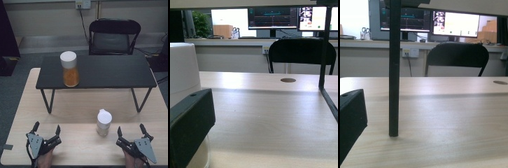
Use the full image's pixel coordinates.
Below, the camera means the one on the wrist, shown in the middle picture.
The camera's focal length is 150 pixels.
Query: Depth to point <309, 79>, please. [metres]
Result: Approx. 0.513 m.
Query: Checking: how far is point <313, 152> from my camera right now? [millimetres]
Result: Approx. 196 mm.
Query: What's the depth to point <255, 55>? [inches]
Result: Approx. 64.3 in.
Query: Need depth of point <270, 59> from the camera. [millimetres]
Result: Approx. 1022 mm.
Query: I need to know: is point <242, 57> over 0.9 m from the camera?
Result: Yes.
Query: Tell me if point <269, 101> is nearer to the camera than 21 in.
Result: Yes.
